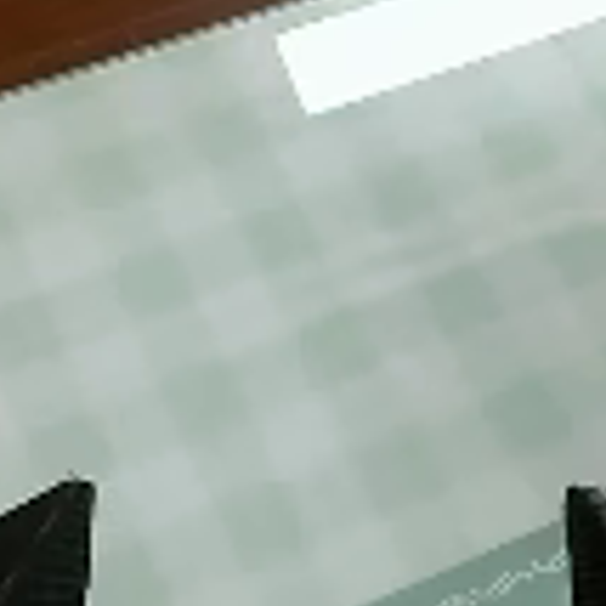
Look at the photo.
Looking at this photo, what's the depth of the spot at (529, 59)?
84.6cm

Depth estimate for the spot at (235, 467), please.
71.0cm

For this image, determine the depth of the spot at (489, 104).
82.8cm

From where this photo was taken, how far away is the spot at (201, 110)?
81.9cm

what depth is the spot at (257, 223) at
78.2cm

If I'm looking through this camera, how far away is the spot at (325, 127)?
81.5cm

